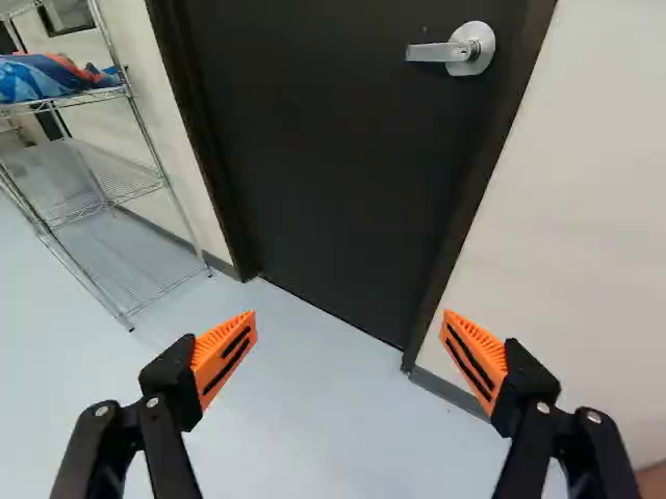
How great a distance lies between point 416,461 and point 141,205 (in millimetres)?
1721

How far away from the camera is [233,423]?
0.74 meters

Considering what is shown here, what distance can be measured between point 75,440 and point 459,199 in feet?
1.84

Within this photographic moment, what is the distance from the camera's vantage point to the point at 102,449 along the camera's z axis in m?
0.09

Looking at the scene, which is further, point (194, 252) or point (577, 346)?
point (194, 252)

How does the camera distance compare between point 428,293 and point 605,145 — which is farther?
point 428,293

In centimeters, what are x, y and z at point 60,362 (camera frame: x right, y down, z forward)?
(-102.7, 36.8, 87.5)

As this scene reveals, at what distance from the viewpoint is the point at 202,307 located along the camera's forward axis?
108.1 centimetres

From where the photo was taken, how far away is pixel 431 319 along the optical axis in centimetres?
68.9

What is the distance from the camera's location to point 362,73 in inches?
19.49

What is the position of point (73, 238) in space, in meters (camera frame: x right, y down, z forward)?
(-1.599, -0.139, 1.444)

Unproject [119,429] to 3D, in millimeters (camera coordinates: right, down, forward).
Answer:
(-91, 69, 99)

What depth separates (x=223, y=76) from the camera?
0.67 m

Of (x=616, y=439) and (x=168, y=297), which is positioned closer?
(x=616, y=439)

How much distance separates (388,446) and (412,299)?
0.42 metres

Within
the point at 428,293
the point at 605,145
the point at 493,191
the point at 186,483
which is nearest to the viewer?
the point at 186,483

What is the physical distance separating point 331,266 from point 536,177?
624 millimetres

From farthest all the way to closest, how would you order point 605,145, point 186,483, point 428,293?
point 428,293, point 605,145, point 186,483

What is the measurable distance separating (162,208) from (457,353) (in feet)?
4.79

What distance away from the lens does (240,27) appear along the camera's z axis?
1.858 feet

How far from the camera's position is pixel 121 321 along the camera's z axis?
3.143ft

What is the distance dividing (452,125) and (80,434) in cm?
58.4

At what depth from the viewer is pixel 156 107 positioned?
0.76 meters
